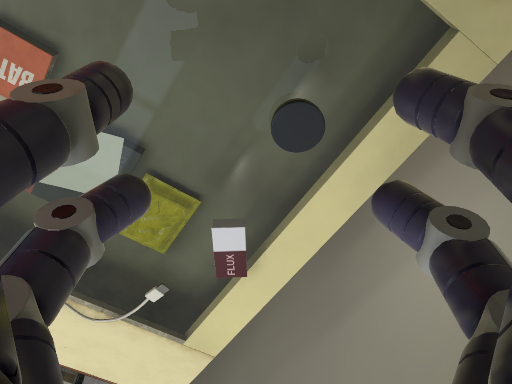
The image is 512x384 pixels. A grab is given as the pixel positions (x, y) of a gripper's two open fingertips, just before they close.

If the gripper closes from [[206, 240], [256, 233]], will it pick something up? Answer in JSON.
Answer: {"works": true}

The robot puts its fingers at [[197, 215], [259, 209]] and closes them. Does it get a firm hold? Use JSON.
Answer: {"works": true}

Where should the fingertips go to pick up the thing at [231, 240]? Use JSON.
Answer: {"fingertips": [[206, 236], [256, 235]]}

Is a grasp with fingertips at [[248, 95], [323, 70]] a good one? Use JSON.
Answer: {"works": false, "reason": "slips"}

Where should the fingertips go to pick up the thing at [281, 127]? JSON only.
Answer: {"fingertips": [[259, 127], [331, 103]]}

